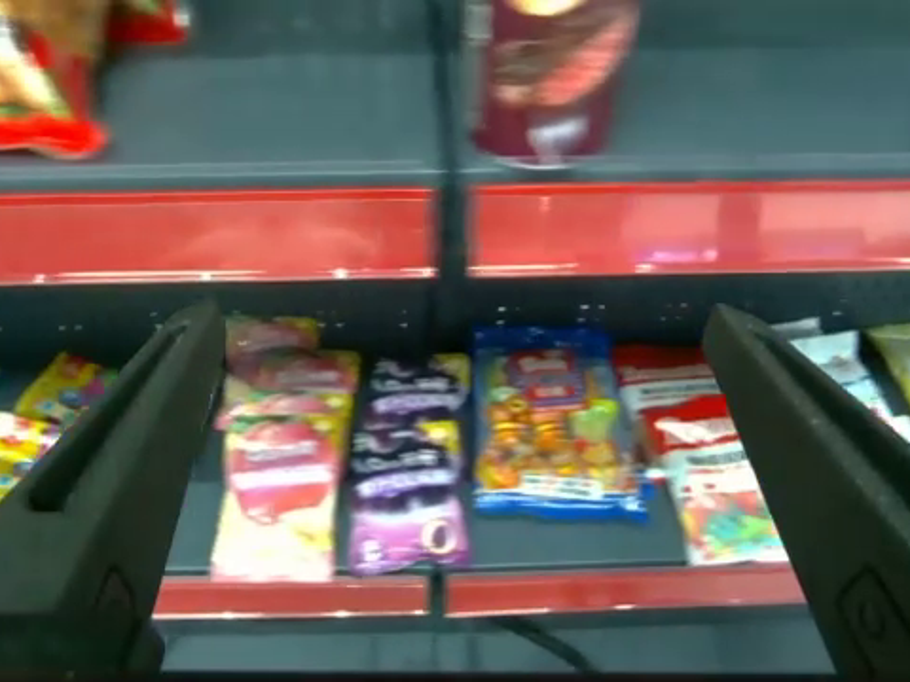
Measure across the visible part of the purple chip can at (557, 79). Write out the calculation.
Actual span ≈ 5.2 cm
Endpoints: (485, 71), (614, 87)
Span in the image = √((614 - 485)² + (87 - 71)²) = 130 px
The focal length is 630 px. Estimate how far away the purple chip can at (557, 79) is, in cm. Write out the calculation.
Depth = focal length · actual span / span in the image = 630 · 5.2 / 130 = 25.2 cm
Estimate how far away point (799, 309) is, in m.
0.75
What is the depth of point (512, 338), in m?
0.71
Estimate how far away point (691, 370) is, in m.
0.70
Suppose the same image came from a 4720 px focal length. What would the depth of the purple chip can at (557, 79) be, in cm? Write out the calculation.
Depth = focal length · actual span / span in the image = 4720 · 5.2 / 130 = 188.8 cm
